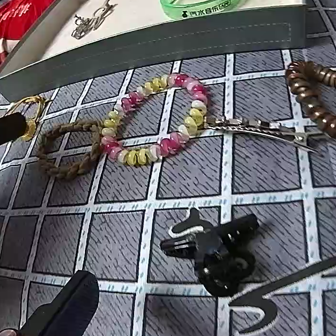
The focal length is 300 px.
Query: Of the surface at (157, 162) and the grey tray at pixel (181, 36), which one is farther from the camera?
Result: The grey tray at pixel (181, 36)
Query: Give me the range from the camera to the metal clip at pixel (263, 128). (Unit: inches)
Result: 5.5in
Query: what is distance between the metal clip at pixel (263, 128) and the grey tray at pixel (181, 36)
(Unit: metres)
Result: 0.097m
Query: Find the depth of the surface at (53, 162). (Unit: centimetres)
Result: 20.2cm
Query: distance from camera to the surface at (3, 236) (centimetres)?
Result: 18.5cm
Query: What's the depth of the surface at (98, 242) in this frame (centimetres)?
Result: 15.3cm
